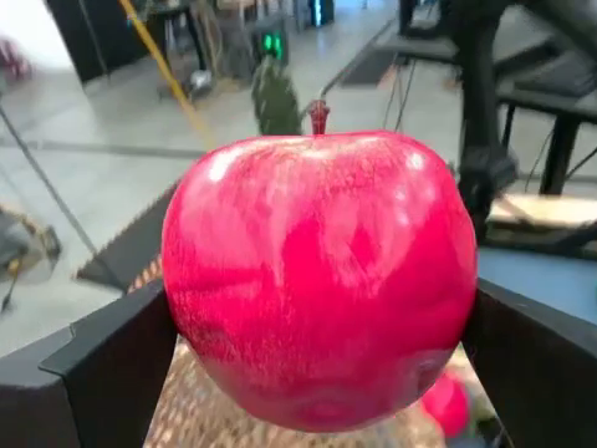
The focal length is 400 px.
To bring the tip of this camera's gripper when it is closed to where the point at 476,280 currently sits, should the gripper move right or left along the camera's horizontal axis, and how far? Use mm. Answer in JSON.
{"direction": "right", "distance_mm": 40}

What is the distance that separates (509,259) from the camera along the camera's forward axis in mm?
693

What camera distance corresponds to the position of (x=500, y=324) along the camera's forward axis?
0.287 ft

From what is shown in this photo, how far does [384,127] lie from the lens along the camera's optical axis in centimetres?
323.7

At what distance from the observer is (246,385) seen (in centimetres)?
8.5

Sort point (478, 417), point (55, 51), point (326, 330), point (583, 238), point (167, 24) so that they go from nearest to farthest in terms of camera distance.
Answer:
point (326, 330), point (478, 417), point (583, 238), point (167, 24), point (55, 51)

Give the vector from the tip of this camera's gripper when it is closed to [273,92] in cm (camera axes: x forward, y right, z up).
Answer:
(46.9, -4.2, 20.9)

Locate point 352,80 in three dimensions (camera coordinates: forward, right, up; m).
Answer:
(4.224, 0.556, 1.493)

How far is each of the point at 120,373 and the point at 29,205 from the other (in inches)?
140.42

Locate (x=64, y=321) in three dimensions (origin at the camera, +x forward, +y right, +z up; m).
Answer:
(1.961, -1.186, -0.494)

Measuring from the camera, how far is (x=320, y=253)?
0.252 ft

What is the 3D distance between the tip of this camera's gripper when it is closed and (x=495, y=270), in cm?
65.5

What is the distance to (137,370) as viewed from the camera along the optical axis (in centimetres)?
8.0

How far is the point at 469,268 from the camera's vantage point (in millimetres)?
89

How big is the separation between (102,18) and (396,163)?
19.897 feet

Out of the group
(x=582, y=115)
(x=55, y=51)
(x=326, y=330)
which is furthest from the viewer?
(x=55, y=51)

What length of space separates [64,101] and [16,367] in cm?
609.3

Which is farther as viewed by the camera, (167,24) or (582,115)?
(167,24)

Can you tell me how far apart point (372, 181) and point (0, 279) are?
2893 millimetres

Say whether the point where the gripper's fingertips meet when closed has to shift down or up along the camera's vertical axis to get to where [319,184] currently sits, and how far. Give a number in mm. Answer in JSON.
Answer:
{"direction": "up", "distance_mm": 28}

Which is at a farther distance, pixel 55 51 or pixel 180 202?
pixel 55 51

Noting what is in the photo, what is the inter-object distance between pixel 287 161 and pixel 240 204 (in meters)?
0.014

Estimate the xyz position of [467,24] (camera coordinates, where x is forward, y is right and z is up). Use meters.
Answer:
(0.553, 0.227, 0.270)

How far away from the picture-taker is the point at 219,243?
8.1 cm

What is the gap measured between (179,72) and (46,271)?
339.9 centimetres

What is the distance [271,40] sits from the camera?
188.65 inches
